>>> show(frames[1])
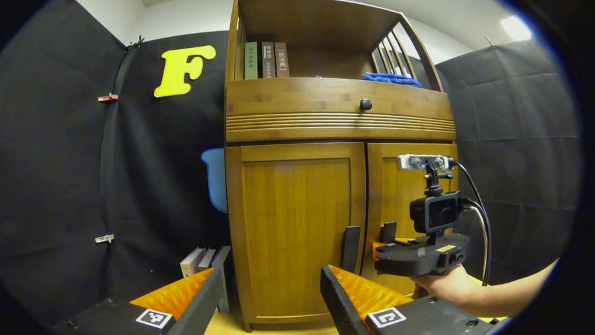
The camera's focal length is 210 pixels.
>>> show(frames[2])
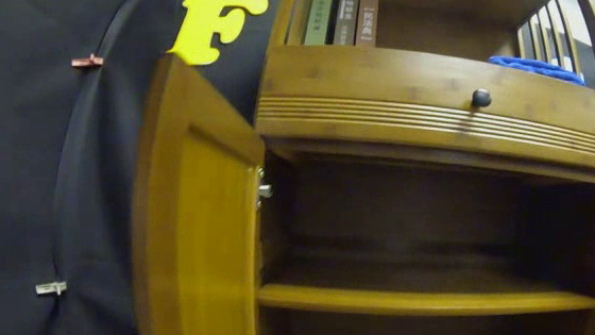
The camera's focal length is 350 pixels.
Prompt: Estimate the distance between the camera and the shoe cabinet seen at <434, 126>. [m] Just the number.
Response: 0.186

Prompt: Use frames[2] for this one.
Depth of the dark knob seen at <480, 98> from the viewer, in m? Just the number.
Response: 0.175

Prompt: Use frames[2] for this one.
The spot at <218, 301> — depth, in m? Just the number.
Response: 0.129

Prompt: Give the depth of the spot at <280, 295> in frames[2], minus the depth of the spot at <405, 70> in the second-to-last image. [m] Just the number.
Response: -0.414

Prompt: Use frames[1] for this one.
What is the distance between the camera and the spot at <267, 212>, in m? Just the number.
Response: 0.395

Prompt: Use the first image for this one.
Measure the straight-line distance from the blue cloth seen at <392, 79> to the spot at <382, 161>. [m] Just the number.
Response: 0.303

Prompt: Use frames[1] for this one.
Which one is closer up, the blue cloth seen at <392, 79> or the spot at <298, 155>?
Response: spot at <298, 155>

